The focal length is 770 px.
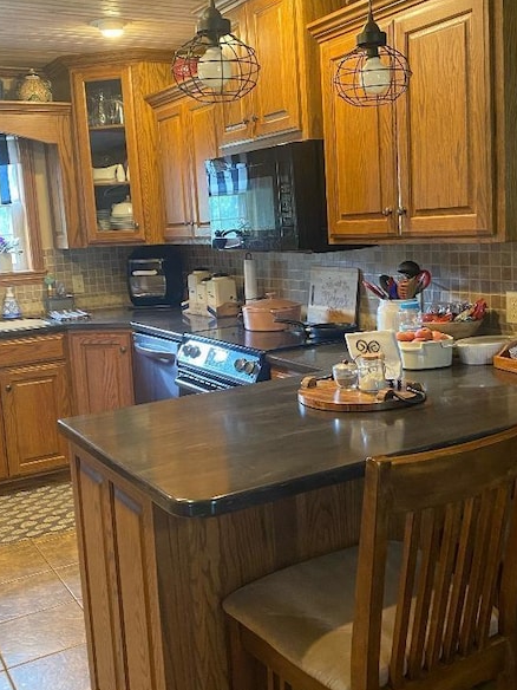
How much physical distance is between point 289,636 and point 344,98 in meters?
1.84

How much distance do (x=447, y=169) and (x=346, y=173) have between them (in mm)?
539

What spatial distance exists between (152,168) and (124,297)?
1.03 meters

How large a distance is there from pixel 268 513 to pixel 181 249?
352cm

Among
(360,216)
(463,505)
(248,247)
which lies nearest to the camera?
(463,505)

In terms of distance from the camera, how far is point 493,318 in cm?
286

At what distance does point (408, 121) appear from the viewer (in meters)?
2.61

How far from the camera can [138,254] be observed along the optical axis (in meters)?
5.12

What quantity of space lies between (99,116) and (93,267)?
103 centimetres

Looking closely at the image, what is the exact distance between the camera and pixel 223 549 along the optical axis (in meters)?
1.79

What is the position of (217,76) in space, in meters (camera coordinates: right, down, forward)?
(-0.11, -0.72, 2.05)

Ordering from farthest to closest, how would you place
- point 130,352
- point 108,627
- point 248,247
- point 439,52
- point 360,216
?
point 130,352 > point 248,247 > point 360,216 > point 439,52 > point 108,627

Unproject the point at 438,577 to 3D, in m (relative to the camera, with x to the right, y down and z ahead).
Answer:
(0.33, 0.42, 1.41)

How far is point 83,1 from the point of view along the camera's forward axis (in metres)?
3.48

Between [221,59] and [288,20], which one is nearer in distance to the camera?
[221,59]

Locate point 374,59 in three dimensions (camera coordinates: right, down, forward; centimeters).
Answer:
(30, -75, 200)

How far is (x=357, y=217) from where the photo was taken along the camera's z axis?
293 cm

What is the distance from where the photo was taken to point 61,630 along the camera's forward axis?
2849mm

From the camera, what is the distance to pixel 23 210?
16.4ft

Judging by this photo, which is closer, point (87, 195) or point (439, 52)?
point (439, 52)

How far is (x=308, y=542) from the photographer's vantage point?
6.26 feet

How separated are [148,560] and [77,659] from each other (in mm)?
1174

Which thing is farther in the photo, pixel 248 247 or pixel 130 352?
pixel 130 352
